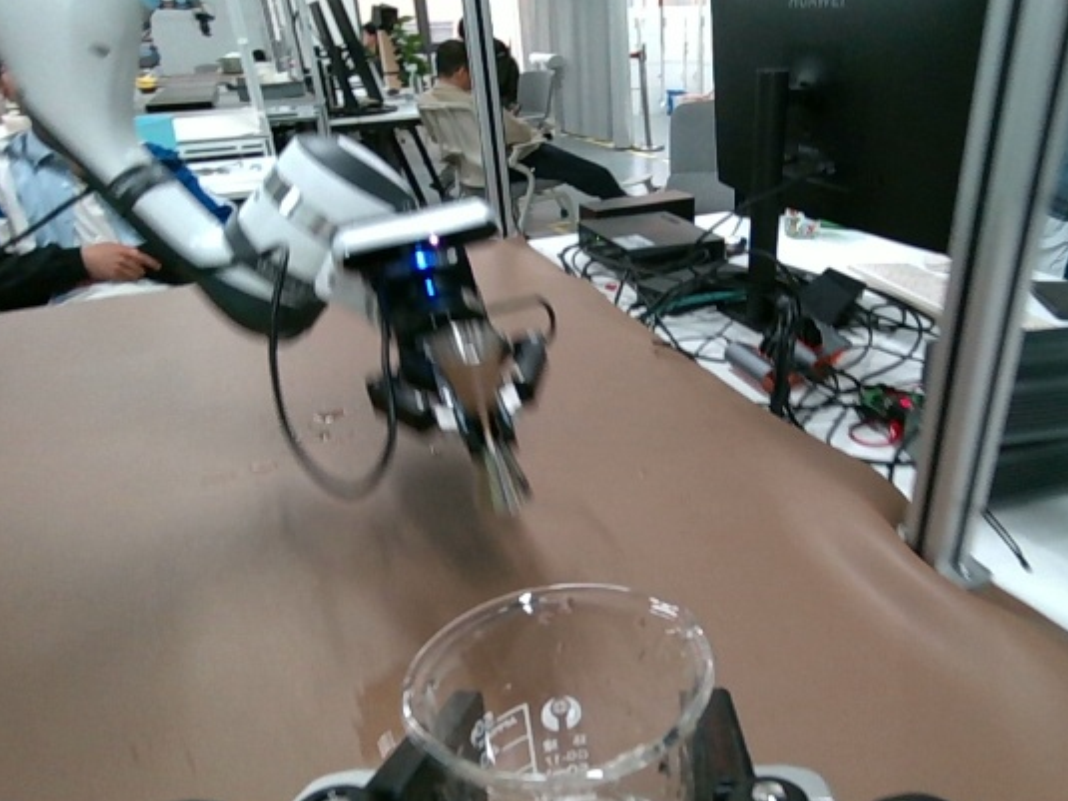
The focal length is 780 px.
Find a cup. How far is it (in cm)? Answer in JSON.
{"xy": [557, 700], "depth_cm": 15.7}
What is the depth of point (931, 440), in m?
0.553
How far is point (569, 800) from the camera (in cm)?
11.9
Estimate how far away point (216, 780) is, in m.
0.452
